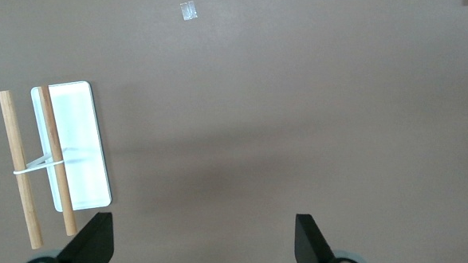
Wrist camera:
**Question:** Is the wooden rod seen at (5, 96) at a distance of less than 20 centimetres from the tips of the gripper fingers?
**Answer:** no

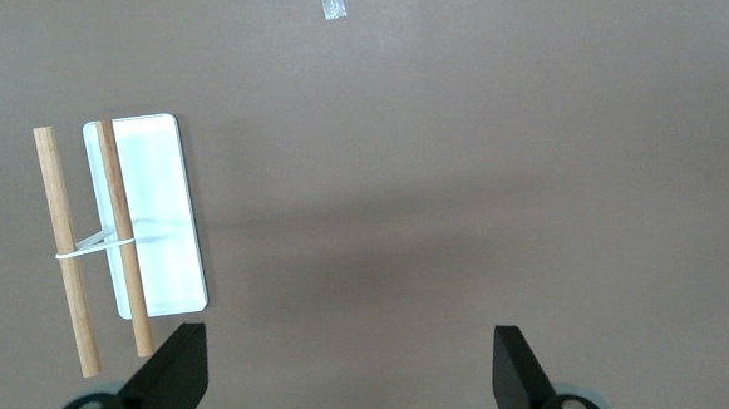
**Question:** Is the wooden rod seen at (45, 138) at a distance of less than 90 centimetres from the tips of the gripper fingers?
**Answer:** yes

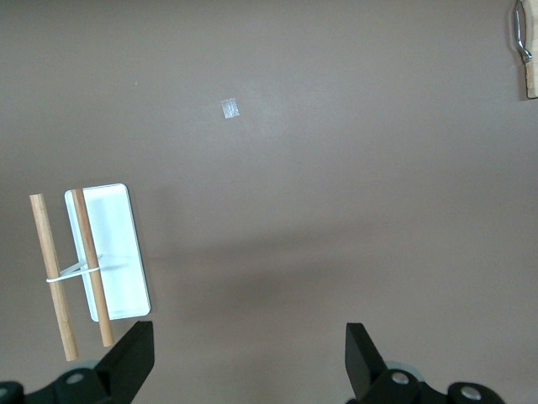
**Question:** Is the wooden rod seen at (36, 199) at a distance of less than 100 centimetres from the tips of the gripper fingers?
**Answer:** yes

